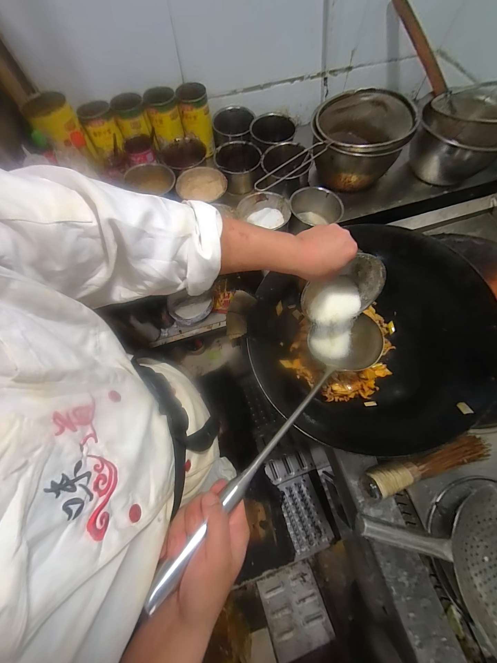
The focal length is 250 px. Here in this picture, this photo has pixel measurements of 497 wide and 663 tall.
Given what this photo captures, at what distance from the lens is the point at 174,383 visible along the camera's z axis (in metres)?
0.373

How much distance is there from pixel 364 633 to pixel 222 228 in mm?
1584

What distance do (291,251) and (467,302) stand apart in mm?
416

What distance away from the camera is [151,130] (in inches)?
31.23

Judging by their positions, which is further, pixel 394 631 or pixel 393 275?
pixel 394 631

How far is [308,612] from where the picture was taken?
108.1 centimetres

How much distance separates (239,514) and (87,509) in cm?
16.2

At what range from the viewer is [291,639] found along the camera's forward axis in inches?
41.00

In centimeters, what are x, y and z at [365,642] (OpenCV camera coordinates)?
(45.9, 121.8, 98.5)

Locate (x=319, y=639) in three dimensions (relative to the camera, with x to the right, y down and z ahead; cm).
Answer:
(29.7, 128.7, 105.2)

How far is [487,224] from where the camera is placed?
32.96 inches

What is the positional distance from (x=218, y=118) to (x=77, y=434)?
1.098 metres

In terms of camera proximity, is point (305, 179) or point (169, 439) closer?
point (169, 439)

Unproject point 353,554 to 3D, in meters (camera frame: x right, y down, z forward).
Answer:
(0.476, 1.005, 1.133)

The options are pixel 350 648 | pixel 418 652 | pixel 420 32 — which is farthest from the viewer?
pixel 350 648

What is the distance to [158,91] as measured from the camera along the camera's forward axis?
2.592 ft

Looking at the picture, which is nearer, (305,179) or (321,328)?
(321,328)

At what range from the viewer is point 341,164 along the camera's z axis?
2.380ft

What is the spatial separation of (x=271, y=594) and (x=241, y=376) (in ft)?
3.144

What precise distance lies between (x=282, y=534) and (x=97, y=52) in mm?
2075

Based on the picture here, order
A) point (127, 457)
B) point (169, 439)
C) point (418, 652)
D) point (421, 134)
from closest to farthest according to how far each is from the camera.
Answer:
point (127, 457) < point (169, 439) < point (418, 652) < point (421, 134)

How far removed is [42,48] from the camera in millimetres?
917

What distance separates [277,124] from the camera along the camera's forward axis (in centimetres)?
86.2
